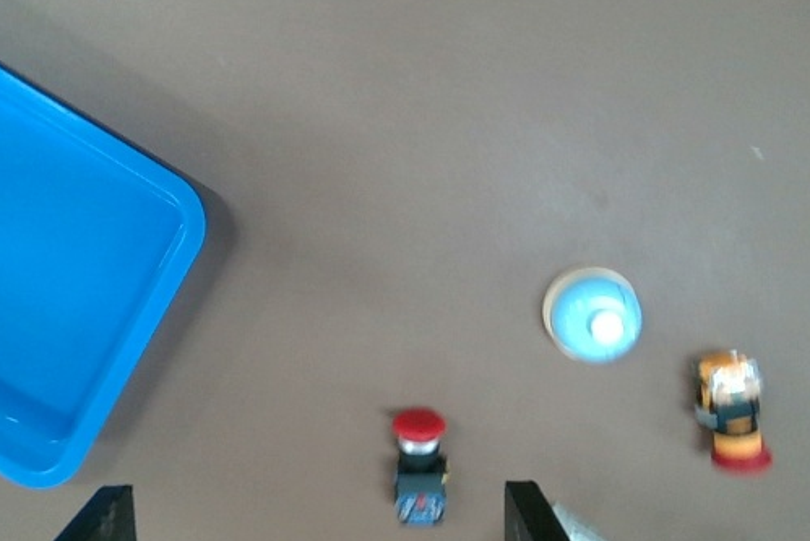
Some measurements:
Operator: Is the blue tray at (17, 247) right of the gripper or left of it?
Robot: Left.
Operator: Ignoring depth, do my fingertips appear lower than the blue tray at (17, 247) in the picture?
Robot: Yes.
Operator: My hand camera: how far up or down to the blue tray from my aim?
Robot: Up: 1.5in.
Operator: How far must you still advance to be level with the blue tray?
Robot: 12.0in.
